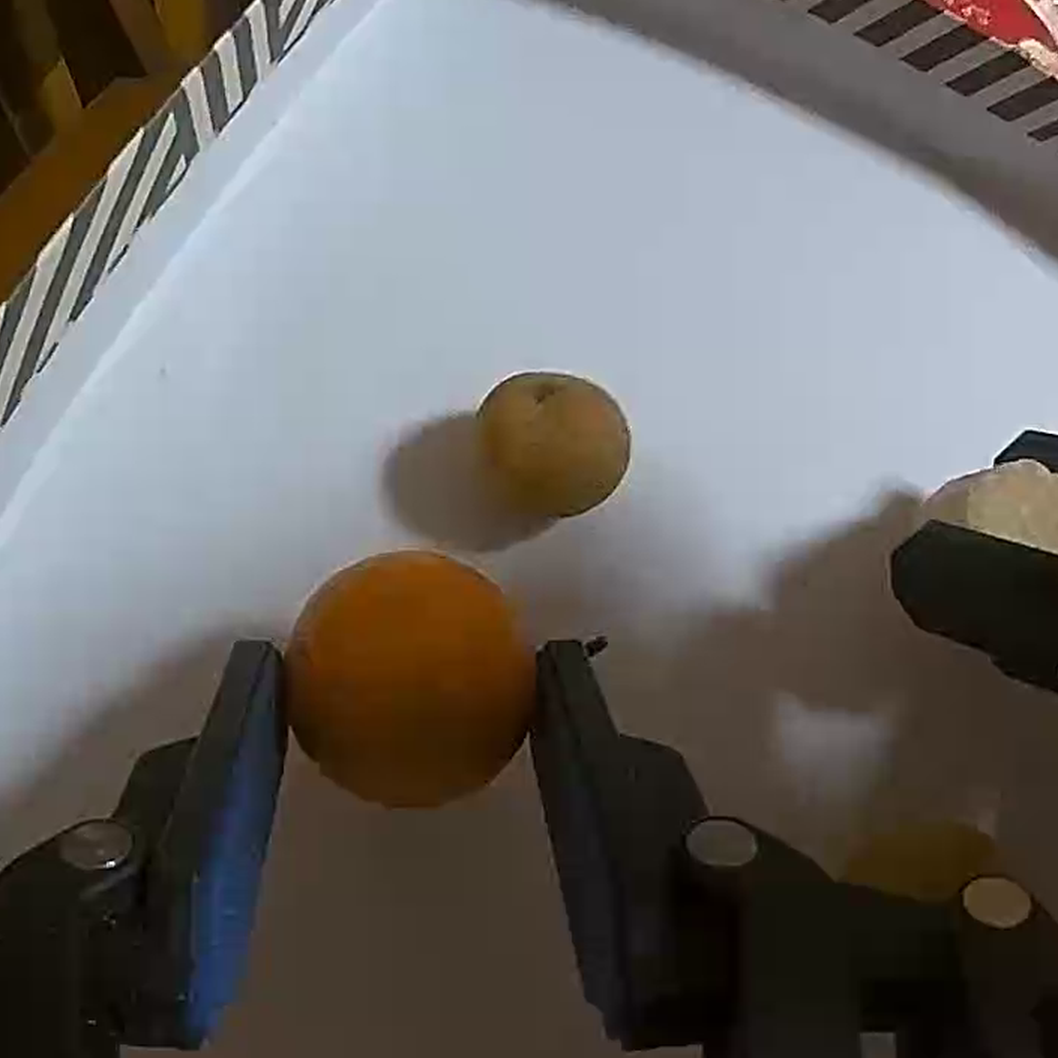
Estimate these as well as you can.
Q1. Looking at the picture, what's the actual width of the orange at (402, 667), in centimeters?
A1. ~3.1 cm

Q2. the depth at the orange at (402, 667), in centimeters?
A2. ~10.7 cm

